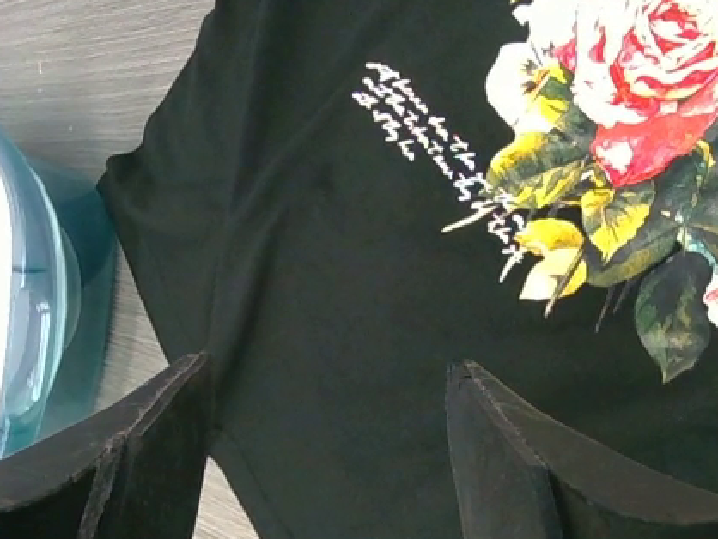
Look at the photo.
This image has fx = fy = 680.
**Question:** how far left-right is the black garment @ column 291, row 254 relative to the hand
Use cm.
**Answer:** left: 2.2 centimetres

**Question:** How far past the fingertips, in the pointing direction, is the black garment, in cm?
**Answer:** 16.0 centimetres

